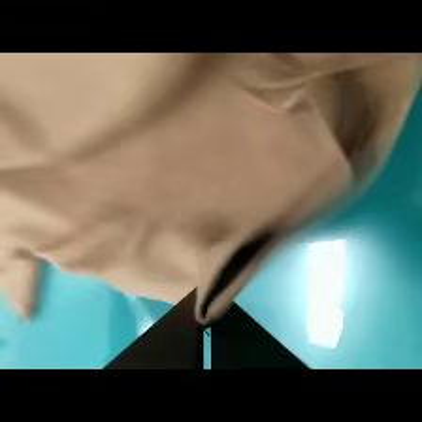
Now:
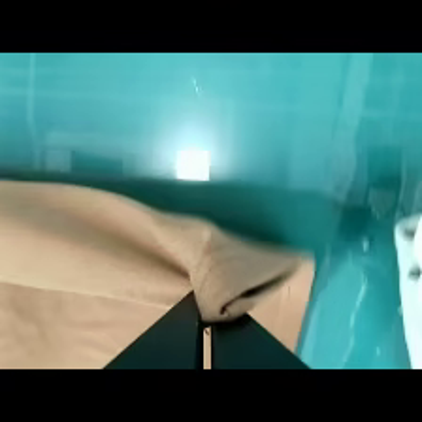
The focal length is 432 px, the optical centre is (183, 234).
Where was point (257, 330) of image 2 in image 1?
on the gripper
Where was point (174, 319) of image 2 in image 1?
on the gripper
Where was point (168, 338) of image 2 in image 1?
on the gripper
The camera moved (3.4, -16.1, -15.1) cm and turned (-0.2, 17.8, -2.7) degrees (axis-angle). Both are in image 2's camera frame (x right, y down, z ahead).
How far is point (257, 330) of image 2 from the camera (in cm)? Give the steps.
Match in image 1: it moves with the camera, so can't triangulate
Depth ≈ 13.0 cm
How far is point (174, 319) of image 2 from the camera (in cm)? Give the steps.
Match in image 1: it moves with the camera, so can't triangulate
Depth ≈ 13.5 cm
